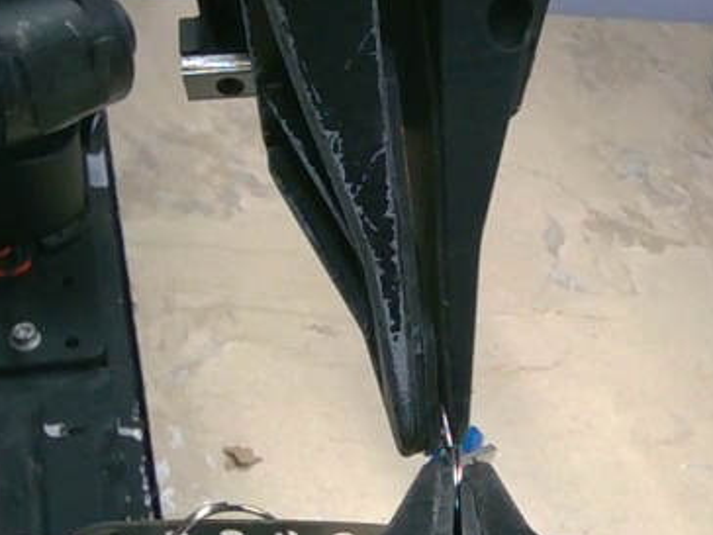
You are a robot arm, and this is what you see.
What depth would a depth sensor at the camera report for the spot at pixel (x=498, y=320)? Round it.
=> about 0.48 m
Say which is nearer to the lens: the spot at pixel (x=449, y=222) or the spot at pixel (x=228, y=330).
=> the spot at pixel (x=449, y=222)
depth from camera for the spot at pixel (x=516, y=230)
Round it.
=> about 0.54 m
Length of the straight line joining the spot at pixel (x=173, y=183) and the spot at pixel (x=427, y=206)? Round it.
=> about 0.39 m
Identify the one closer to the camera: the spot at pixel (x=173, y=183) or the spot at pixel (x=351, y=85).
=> the spot at pixel (x=351, y=85)
